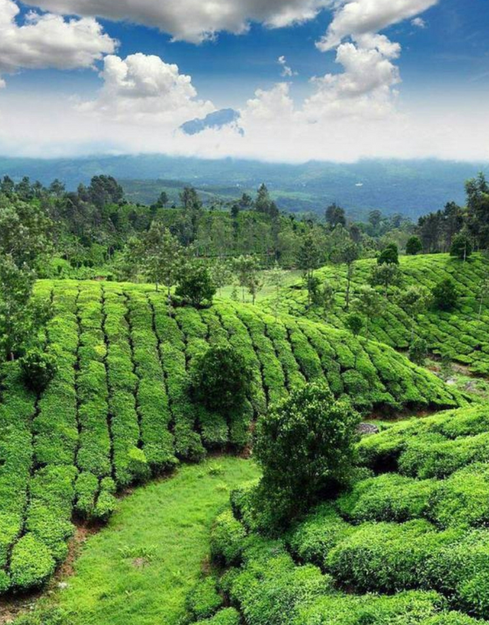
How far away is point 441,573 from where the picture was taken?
18250 millimetres

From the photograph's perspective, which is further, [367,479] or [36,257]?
[36,257]

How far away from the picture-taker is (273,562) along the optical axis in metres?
25.3

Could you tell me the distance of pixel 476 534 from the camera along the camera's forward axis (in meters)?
19.4

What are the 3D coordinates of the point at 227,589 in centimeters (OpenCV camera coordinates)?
(-89, 1487, 2531)

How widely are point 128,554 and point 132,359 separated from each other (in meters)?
21.5

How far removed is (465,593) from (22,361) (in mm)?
36299

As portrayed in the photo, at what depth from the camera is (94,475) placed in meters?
35.6

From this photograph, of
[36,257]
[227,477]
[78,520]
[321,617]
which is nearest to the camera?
[321,617]

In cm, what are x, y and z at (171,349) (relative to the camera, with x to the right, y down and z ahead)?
(-792, 401, 5109)

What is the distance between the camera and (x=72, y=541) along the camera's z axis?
30.8m

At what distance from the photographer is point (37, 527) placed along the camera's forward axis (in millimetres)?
30016

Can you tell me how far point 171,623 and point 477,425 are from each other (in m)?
20.8

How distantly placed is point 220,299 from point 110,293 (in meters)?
16.4

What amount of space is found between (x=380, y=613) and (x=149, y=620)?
13619 mm

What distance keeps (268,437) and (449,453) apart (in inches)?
409

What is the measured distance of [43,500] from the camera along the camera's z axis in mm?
31984

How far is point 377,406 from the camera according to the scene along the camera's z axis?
5319 cm

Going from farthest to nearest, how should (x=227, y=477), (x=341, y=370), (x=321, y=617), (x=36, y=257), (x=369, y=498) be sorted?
(x=36, y=257), (x=341, y=370), (x=227, y=477), (x=369, y=498), (x=321, y=617)

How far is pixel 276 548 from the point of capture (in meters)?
26.5

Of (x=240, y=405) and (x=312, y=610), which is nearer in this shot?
(x=312, y=610)

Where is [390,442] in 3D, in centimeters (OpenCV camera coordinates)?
(975, 867, 3141)

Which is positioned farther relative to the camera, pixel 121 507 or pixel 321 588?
pixel 121 507
